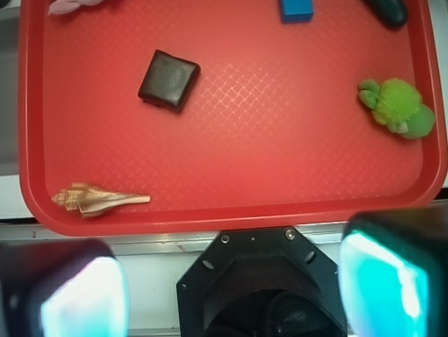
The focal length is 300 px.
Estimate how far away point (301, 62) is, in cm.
29.8
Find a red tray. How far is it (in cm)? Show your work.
Pixel: (273, 143)
Edges: (20, 88), (436, 70)
Size in the image = √((436 - 20)² + (88 - 70)²) = 416 px
True size ≈ 41.4 cm
Distance = focal length × true size / size in the image = 300 × 41.4 / 416 = 29.9 cm
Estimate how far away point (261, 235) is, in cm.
27.4
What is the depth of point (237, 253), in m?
0.272
